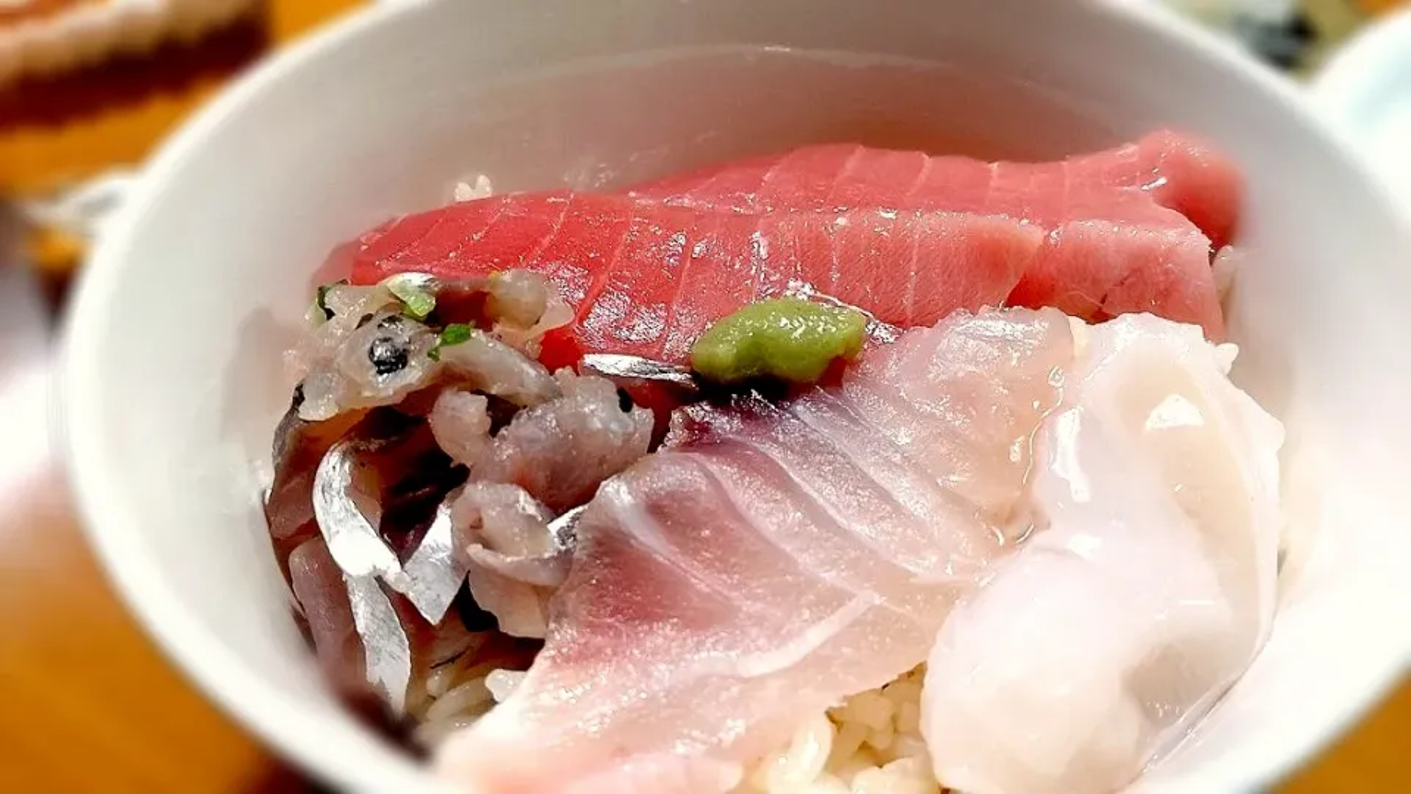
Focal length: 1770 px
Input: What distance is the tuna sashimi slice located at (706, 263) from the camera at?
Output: 0.18 m from the camera.
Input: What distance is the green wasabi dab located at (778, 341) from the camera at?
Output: 0.17 m from the camera.
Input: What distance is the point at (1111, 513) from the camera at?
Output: 0.16 m from the camera.
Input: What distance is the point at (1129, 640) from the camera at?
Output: 0.15 m from the camera.
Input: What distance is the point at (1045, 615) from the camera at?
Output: 0.15 m from the camera.
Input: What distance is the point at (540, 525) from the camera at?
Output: 0.16 m from the camera.
